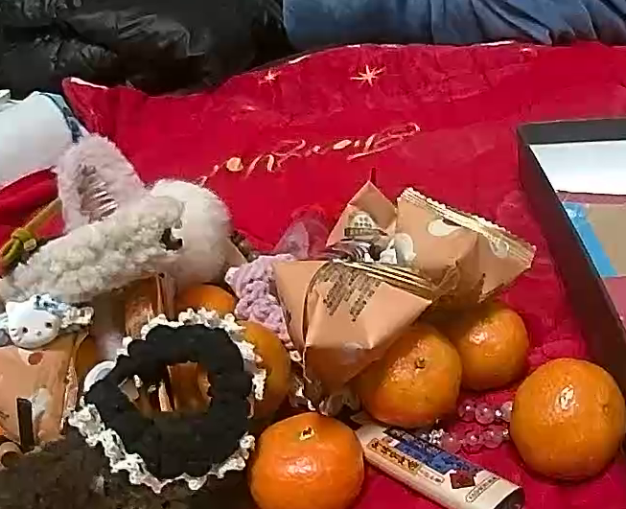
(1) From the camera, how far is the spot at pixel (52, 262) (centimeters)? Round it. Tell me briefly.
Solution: The depth of the spot at pixel (52, 262) is 23cm.
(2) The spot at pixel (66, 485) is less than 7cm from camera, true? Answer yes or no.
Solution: No.
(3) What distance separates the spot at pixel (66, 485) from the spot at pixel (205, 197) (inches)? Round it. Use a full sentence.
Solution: A straight line from the spot at pixel (66, 485) to the spot at pixel (205, 197) would be 6in long.
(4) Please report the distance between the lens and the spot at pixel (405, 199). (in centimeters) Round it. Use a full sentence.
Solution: The estimated depth of the spot at pixel (405, 199) from the camera is 24cm.
